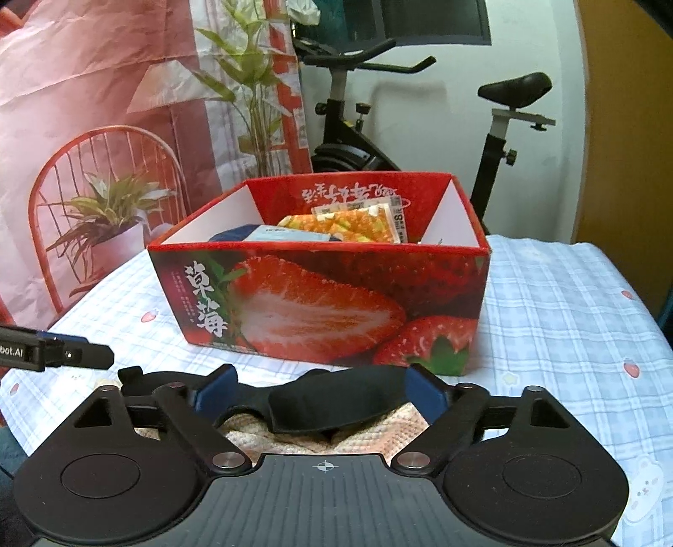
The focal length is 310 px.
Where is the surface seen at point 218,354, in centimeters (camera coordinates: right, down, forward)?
(-11.3, 6.6, 32.7)

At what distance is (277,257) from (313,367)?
0.380ft

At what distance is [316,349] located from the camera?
288 mm

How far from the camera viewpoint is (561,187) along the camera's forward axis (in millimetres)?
852

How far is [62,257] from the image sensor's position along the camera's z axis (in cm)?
50.6

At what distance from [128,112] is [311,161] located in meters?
0.767

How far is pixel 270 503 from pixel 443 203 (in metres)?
0.397

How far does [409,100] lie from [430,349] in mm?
1232

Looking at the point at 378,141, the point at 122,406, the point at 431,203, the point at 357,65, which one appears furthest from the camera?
the point at 378,141

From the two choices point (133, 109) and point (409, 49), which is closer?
point (133, 109)

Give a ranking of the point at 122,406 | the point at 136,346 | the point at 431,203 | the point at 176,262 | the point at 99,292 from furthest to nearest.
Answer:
the point at 99,292 > the point at 431,203 > the point at 136,346 > the point at 176,262 > the point at 122,406

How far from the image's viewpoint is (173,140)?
2.144ft

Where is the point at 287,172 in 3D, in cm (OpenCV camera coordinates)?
(-11.4, -41.1, 99.9)

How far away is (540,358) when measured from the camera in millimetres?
254

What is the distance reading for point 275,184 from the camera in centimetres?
44.4

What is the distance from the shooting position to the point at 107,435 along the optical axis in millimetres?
55

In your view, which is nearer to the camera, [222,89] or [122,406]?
[122,406]

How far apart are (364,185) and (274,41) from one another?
79.0 centimetres

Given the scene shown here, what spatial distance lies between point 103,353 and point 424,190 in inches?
15.85

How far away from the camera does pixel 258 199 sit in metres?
0.464

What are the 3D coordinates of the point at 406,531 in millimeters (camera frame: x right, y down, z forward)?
(14, 37, 38)

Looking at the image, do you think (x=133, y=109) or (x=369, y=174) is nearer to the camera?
(x=369, y=174)

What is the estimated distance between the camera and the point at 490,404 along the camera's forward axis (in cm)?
7.9
